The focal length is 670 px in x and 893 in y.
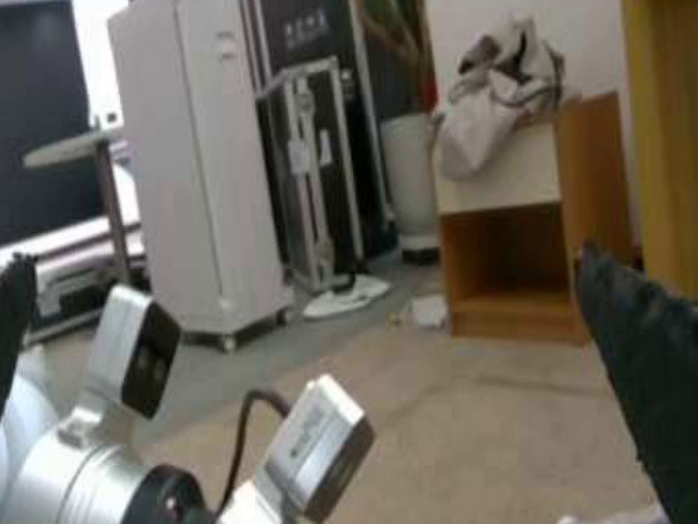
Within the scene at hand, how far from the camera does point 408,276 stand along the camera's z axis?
2859mm

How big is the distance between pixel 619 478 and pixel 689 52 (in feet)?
3.235

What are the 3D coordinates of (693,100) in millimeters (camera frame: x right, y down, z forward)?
(838, -299, 1781)

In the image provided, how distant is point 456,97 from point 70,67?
13.962ft

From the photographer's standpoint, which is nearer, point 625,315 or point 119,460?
point 625,315

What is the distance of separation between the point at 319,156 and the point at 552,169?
135.4cm

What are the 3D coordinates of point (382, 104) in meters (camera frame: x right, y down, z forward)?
(0.149, -0.578, 3.330)

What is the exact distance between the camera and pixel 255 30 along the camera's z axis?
12.404 feet

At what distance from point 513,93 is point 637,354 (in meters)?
1.703

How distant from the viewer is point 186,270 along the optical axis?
255.8cm

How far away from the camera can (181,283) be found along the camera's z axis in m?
2.593

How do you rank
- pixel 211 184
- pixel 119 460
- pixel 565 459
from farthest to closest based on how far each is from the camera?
1. pixel 211 184
2. pixel 565 459
3. pixel 119 460

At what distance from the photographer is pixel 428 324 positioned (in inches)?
85.05

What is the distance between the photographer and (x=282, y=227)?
3019 millimetres

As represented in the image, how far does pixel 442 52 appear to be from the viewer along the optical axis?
2520mm

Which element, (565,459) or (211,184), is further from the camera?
(211,184)

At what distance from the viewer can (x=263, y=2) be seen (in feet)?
12.277

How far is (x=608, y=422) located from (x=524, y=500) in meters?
0.277

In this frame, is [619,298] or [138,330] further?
[138,330]

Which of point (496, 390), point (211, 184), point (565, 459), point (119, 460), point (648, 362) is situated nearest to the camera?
point (648, 362)

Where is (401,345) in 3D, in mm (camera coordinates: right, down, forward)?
(149, 190, 2044)

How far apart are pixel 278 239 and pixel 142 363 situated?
2723mm

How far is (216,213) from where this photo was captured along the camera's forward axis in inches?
95.26
